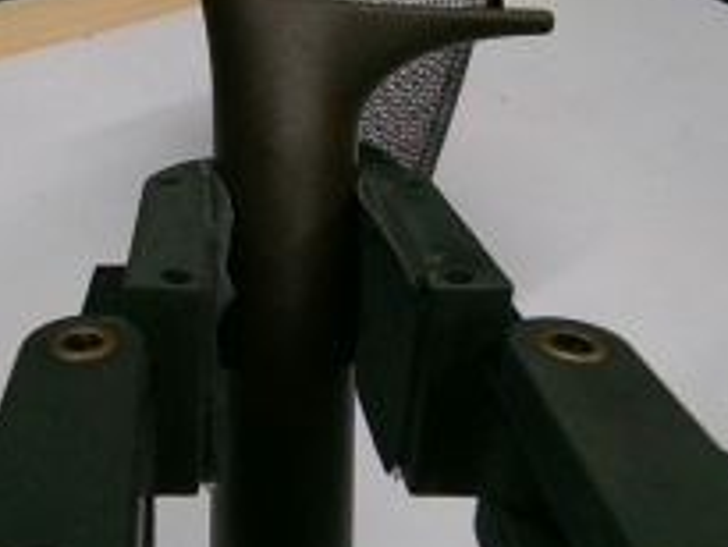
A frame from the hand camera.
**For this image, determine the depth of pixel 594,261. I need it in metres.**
0.330 m.

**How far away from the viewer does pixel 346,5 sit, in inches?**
It's about 4.0 in away.

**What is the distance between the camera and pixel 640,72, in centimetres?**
Looks like 46.1 cm.

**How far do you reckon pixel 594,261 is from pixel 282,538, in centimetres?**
25.3 cm or so.

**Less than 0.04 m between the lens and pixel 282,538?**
no

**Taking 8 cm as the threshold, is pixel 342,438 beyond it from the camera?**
yes

